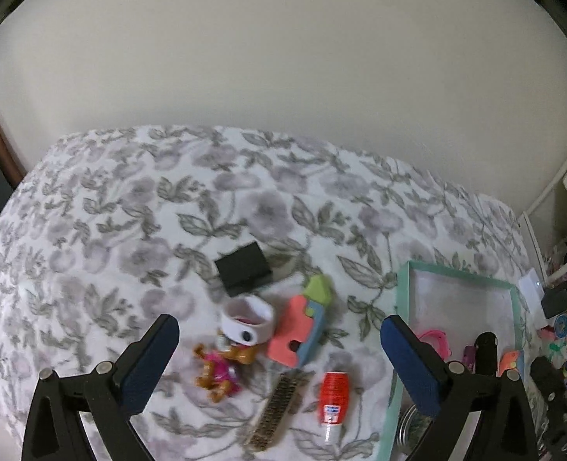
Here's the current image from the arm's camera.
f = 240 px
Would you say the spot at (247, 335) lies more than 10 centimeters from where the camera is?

yes

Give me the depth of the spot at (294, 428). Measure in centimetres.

17.0

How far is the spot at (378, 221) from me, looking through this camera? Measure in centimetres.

31.6

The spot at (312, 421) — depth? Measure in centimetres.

17.5

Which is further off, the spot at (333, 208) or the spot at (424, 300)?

spot at (333, 208)

